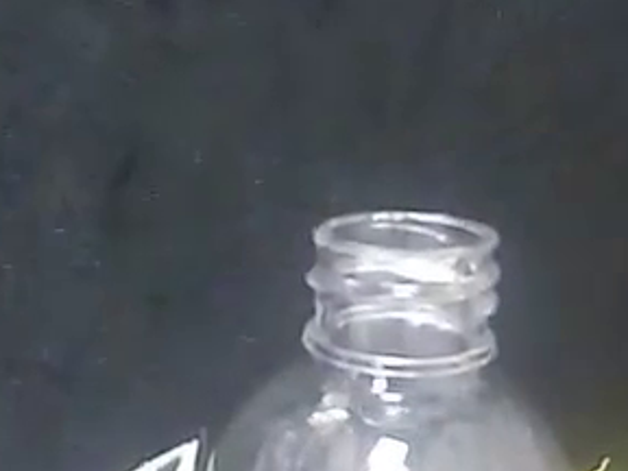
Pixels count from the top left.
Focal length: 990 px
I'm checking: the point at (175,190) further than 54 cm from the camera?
No

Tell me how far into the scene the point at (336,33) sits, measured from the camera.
Roughly 26.0 cm from the viewpoint.

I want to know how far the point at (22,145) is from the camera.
Looks like 24.3 cm.

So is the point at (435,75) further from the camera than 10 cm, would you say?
Yes

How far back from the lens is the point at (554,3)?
That's 26.8 cm.

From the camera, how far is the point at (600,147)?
The camera is 25.3 cm from the point at (600,147).

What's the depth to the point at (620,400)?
It's 22.8 cm away.

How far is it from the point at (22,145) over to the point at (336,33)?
I'd say 8.3 cm.

